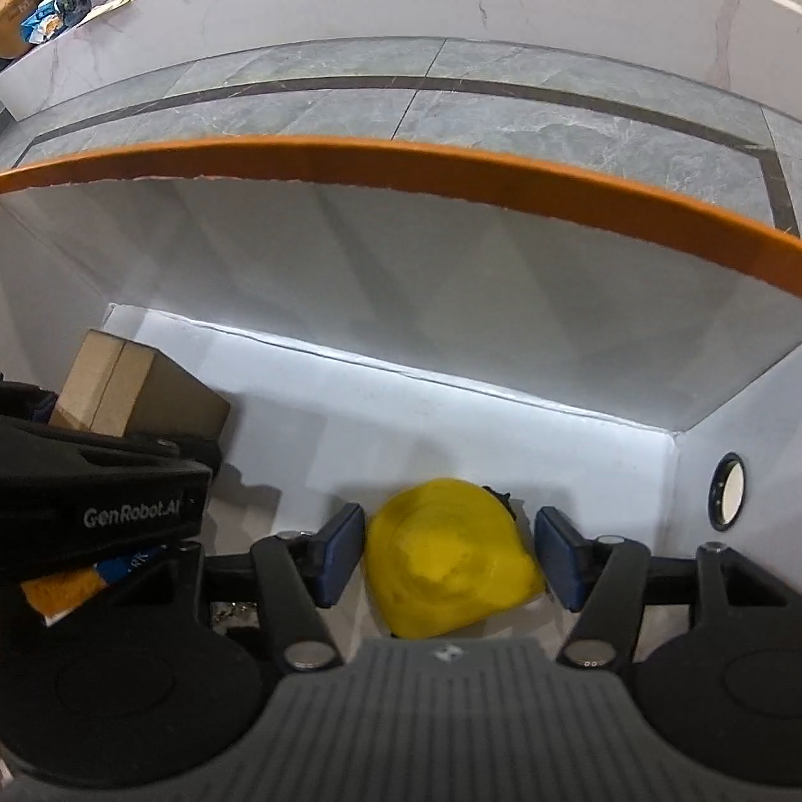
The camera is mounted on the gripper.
Seen from the camera, the yellow tape measure lies at a depth of 12.7 cm.
The yellow tape measure is roughly 4.6 cm across.
